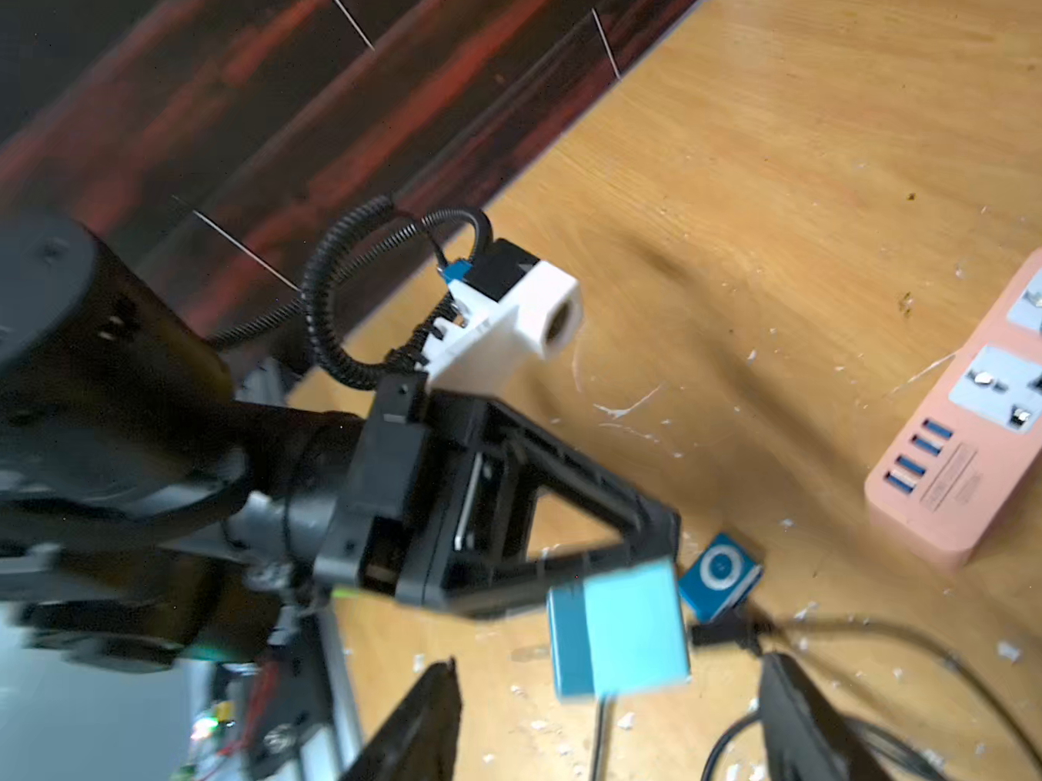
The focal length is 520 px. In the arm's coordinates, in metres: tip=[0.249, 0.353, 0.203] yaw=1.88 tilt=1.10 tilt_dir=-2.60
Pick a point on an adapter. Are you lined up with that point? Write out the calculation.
Adapter: pixel (621, 628)
Spot straight below the gripper: (762, 733)
Offset right in the picture ~ -0.016 m
Offset up in the picture ~ 0.021 m
Picture right, in the arm's axes = (cos(yaw), sin(yaw)) = (cos(1.88), sin(1.88)) = (-0.304, 0.953)
Picture up, in the arm's axes = (-sin(yaw), cos(yaw)) = (-0.953, -0.304)
Move = offset right * picture right + offset up * picture up = -0.016 * (-0.304, 0.953) + 0.021 * (-0.953, -0.304) = (-0.015, -0.022) m
Target = tip + move = (0.249, 0.353) + (-0.015, -0.022) = (0.234, 0.331) m
Distance to move = sqrt((-0.015)**2 + (-0.022)**2) = 0.027 m
Lined up (within 0.02 m)? 0.027 >= 0.02, so no
